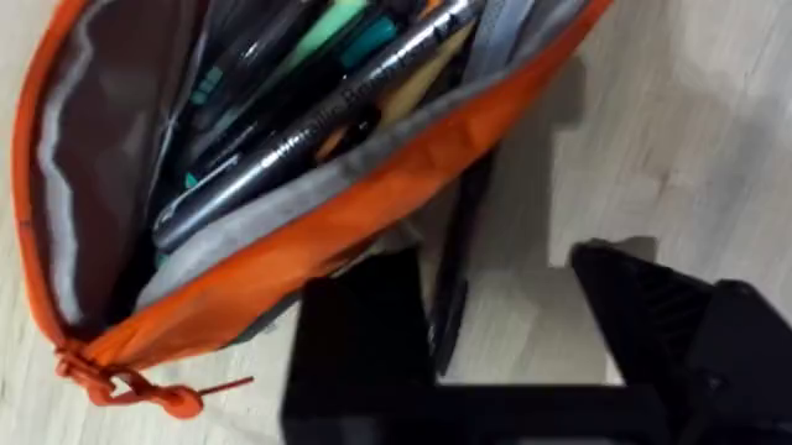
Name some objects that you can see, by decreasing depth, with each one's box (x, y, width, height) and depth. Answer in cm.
- green pen: [261, 0, 107, 91], 16.5 cm
- black pen: [189, 0, 139, 131], 16.4 cm
- black pen: [183, 0, 239, 184], 16.2 cm
- black pen: [153, 0, 333, 252], 15.7 cm
- orange pencil case: [11, 0, 599, 418], 10.9 cm

